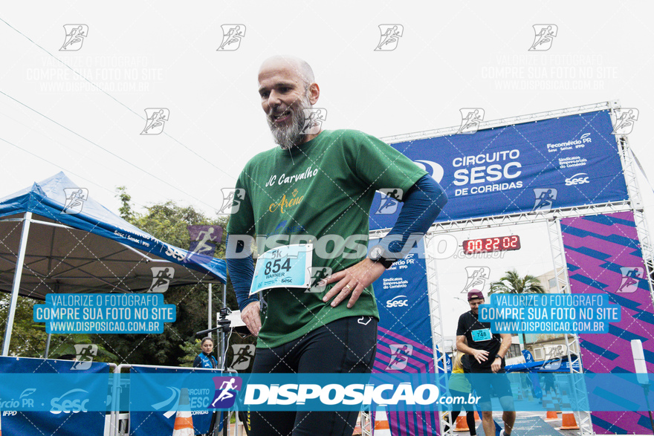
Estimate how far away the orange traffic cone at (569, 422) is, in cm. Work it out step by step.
Edge pixels: (559, 428), (579, 428)
Physical span ≈ 33.6 cm
Span in the image = 579 - 559 = 20 px
Focal length ≈ 450 px
Distance = focal length × physical span / span in the image = 450 × 33.6 / 20 = 756.0 cm
